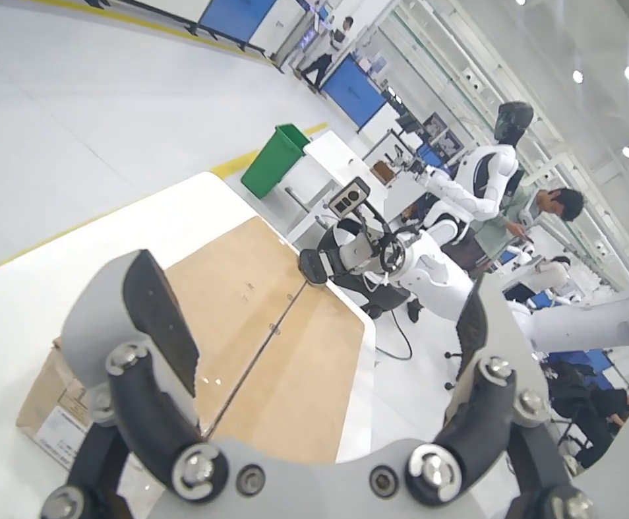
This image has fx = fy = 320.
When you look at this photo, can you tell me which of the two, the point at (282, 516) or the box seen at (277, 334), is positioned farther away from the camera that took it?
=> The box seen at (277, 334).
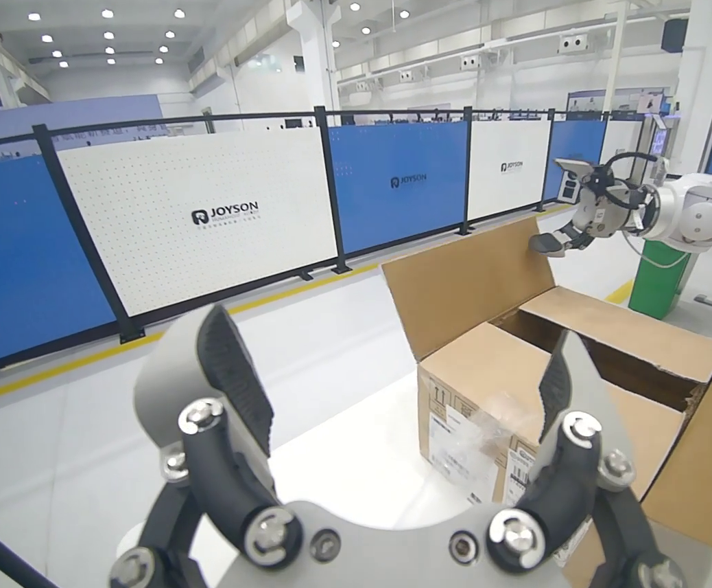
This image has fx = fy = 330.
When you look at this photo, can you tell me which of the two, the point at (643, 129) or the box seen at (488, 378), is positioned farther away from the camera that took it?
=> The point at (643, 129).
